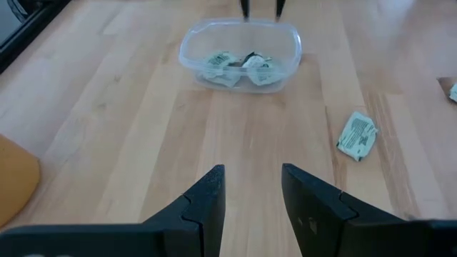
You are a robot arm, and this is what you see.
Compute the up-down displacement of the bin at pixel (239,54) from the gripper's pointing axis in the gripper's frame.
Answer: up 4.5 centimeters
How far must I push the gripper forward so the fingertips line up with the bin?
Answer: 25.5 centimeters
